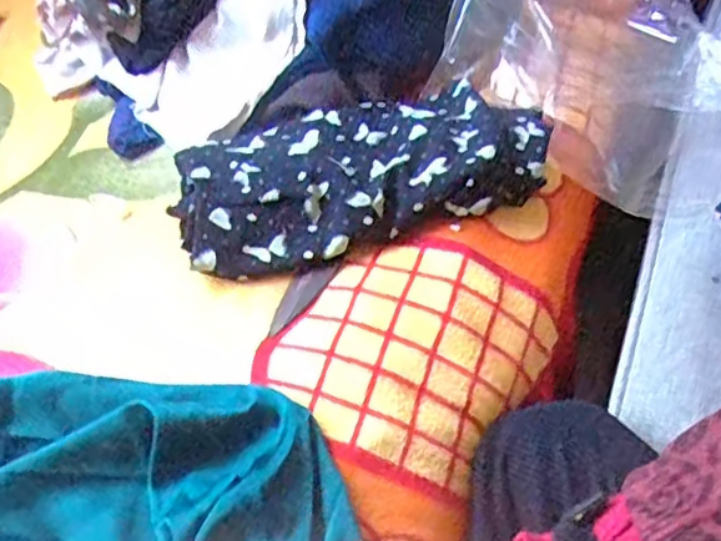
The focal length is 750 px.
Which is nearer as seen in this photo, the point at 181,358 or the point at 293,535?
the point at 293,535

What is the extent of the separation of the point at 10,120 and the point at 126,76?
0.400 ft

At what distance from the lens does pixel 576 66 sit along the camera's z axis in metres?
0.673

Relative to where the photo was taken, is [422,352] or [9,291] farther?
[9,291]

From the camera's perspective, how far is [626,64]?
0.674m

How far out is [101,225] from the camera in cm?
60.9

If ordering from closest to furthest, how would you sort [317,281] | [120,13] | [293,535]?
[293,535], [317,281], [120,13]

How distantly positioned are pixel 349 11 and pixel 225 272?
26.4 cm

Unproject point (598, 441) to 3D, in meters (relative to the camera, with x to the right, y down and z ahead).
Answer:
(0.152, 0.110, 0.480)

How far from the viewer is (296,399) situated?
47.9 cm

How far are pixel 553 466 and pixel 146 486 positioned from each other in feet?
0.811

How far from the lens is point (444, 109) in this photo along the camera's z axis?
638mm

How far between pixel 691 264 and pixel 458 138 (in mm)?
201

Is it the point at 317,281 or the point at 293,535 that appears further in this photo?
the point at 317,281

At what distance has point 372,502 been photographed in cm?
44.9

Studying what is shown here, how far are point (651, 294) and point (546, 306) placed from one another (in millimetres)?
89

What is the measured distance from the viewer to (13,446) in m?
0.453

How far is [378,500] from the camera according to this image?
0.452 meters

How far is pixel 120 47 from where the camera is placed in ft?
2.260

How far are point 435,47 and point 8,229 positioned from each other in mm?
387

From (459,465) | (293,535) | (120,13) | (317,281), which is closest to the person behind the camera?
(293,535)

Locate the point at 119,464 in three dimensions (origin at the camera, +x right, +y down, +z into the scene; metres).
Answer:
(-0.140, 0.113, 0.437)

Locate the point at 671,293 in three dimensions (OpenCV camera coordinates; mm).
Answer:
(234, 17, 566)
